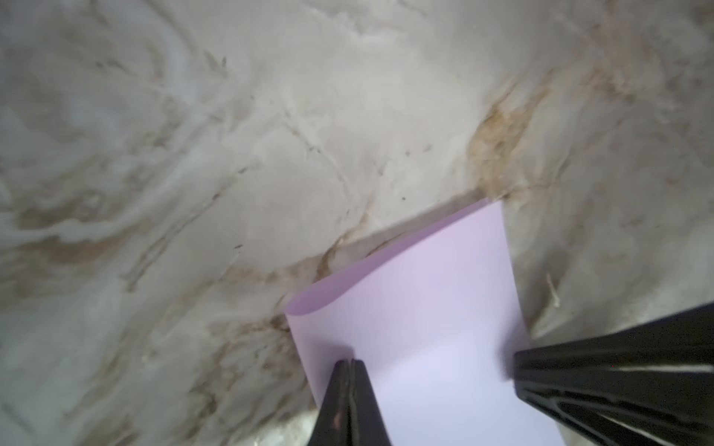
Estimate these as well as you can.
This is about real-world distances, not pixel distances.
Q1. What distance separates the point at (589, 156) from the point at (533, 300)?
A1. Somewhere around 7.0 centimeters.

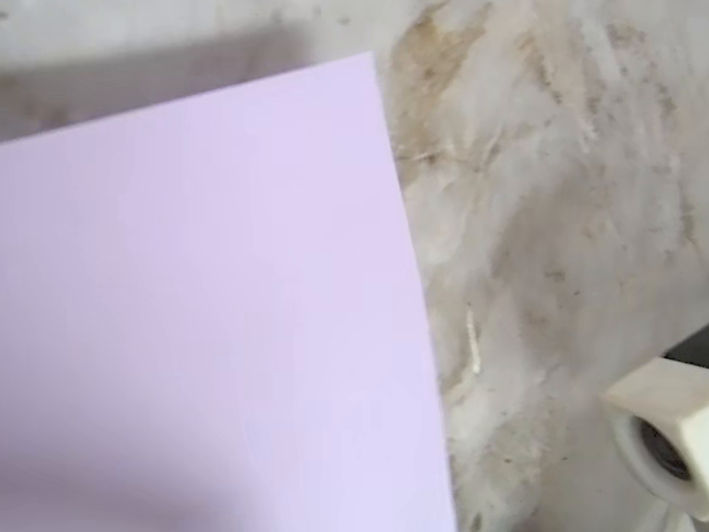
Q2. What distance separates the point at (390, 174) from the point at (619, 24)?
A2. Somewhere around 18.2 centimeters.

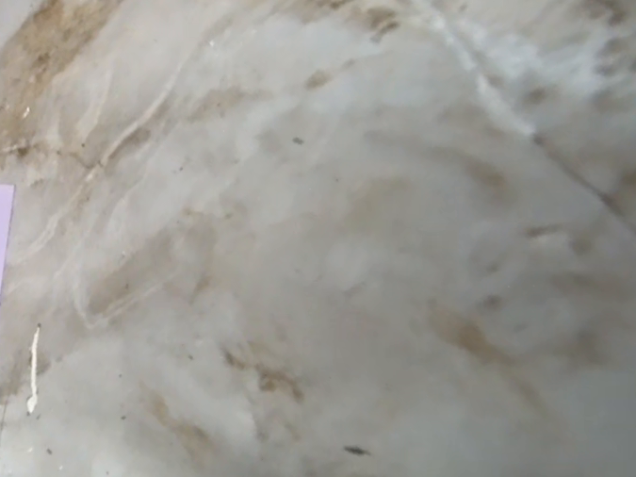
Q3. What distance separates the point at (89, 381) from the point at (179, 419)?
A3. Somewhere around 2.4 centimeters.

